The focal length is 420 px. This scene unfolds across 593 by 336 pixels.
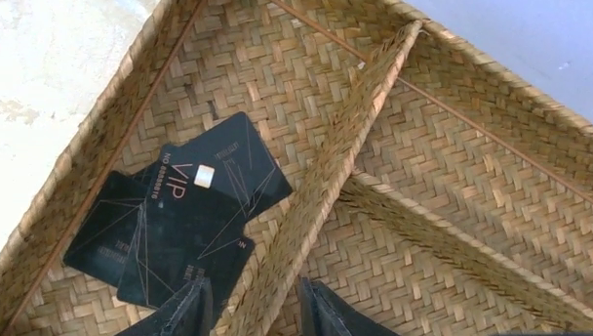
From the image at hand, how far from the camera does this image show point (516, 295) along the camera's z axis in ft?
0.831

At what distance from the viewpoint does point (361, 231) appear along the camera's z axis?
0.819ft

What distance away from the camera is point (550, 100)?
0.740ft

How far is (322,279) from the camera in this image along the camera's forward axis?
0.240 metres

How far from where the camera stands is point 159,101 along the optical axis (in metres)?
0.226

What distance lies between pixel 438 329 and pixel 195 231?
156 mm

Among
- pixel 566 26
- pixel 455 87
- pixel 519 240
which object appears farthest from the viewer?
pixel 566 26

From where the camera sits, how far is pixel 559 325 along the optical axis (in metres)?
0.268

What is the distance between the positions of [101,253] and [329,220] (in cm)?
12.6

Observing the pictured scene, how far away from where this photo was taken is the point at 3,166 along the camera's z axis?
0.204 m

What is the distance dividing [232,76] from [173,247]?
101 millimetres

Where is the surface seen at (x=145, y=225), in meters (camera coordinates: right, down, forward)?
(-0.080, 0.030, 0.215)

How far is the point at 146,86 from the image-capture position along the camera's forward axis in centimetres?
21.1

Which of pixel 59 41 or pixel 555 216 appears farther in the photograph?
pixel 555 216

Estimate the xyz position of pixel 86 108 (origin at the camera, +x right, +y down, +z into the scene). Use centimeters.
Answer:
(-11.2, -3.2, 21.9)

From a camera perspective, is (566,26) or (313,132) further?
(566,26)

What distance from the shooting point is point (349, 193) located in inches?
9.13

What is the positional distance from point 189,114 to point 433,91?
0.482ft

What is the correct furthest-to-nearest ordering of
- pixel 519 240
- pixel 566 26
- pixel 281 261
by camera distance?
pixel 566 26, pixel 519 240, pixel 281 261

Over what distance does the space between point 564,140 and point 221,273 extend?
0.203m

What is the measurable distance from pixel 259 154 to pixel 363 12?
3.64 inches

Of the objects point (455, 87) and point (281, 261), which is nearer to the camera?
point (281, 261)

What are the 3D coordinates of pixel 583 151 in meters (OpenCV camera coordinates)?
(0.159, -0.008, 0.248)
